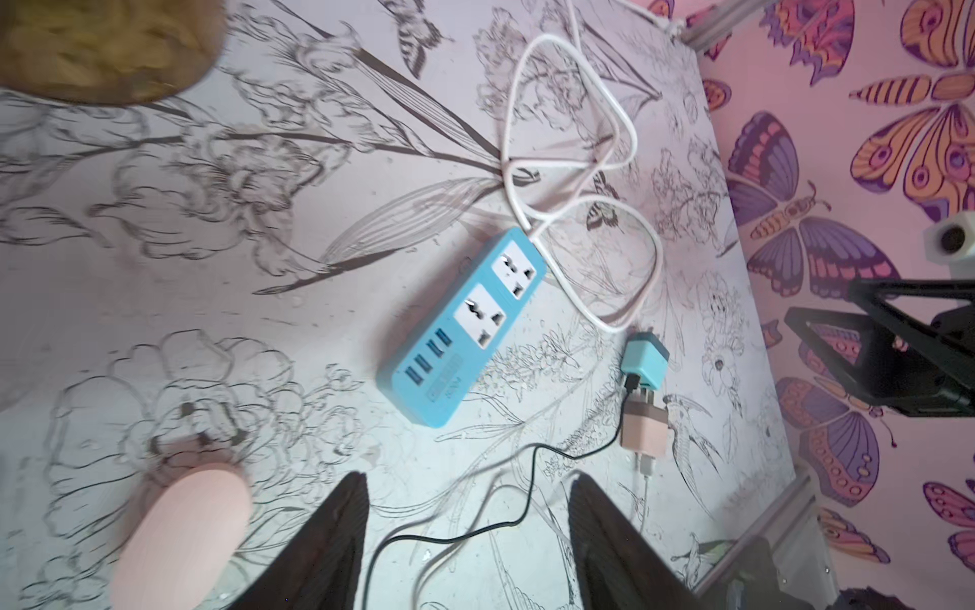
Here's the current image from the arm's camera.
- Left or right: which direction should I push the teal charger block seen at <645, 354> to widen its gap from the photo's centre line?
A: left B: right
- B: right
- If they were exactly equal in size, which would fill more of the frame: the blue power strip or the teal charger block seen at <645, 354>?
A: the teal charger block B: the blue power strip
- B: the blue power strip
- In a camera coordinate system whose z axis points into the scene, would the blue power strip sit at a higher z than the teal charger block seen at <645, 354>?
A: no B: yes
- A: no
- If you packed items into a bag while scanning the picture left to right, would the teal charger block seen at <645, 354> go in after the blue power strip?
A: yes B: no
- A: yes
